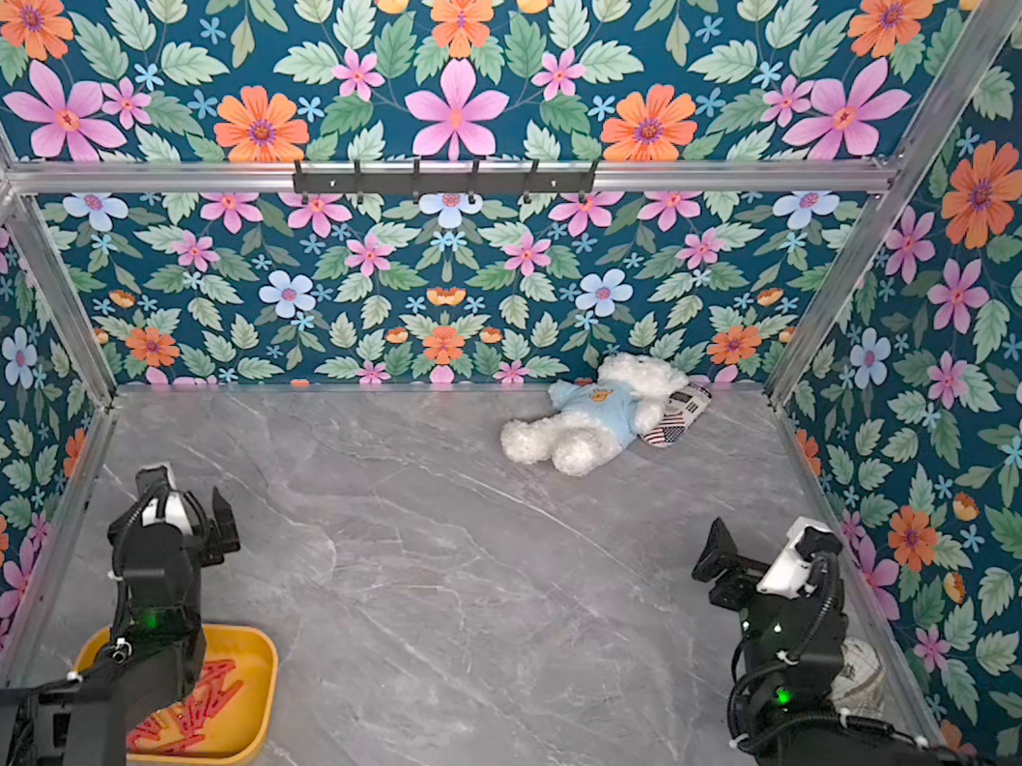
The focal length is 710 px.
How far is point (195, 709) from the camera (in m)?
0.869
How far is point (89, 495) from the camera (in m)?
1.104
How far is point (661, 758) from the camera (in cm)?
84.4
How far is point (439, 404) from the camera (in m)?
1.217
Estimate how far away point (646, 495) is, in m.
1.097
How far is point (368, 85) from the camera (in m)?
0.872
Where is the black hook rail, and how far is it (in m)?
(312, 180), 0.934 m
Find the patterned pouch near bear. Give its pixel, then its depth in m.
(684, 405), 1.159 m
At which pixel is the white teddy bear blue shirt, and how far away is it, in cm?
(585, 425), 108.4 cm
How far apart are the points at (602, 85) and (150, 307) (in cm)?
73.9
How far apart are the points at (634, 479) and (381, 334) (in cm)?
47.0
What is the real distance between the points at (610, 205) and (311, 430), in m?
0.571
